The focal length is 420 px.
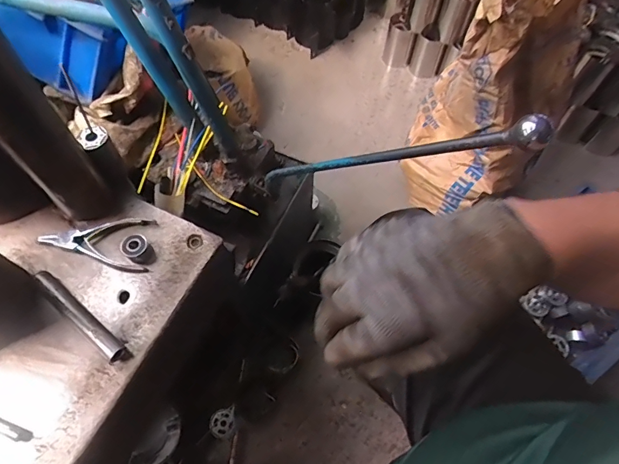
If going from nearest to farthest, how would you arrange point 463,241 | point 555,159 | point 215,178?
point 463,241 < point 215,178 < point 555,159

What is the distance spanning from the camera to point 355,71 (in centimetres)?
132.4

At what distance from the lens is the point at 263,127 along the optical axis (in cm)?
120.0

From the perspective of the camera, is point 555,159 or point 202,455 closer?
point 202,455

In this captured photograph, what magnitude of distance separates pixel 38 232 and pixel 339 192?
0.680 meters

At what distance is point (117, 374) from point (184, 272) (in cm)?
13.0

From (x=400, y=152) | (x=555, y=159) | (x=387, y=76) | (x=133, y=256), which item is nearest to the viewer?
(x=400, y=152)

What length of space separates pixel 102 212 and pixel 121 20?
0.234 m

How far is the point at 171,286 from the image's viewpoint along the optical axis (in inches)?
19.73

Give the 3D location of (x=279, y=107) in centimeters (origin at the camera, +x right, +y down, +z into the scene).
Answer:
(-8.8, -37.0, 124.8)

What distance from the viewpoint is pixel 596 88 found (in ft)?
3.292

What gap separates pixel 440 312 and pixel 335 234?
78.2 cm

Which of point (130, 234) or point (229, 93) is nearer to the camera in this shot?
point (130, 234)

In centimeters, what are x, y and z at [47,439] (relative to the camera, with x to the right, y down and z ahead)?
(-26.2, 20.8, 42.2)

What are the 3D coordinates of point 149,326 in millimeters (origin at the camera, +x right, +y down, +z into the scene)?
(-181, 107, 477)

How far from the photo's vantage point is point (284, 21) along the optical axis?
1.337 meters

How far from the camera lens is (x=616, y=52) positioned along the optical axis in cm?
95.5

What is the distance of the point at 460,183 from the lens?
3.009 ft

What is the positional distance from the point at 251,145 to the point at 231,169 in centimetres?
6.7

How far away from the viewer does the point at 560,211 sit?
12.94 inches

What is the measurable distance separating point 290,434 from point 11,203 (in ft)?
2.020

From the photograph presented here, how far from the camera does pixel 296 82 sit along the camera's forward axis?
1.264 metres

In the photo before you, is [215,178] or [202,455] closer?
[215,178]
